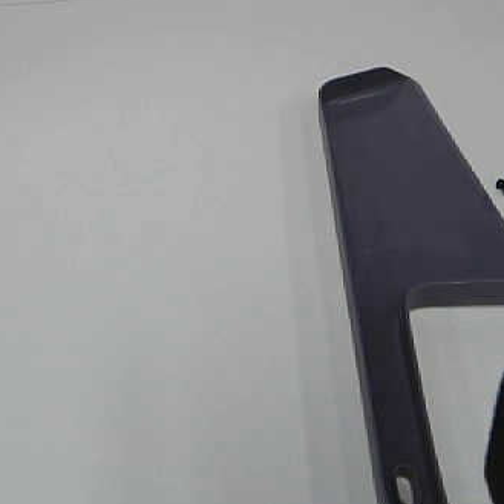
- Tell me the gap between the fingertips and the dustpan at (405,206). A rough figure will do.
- 409mm
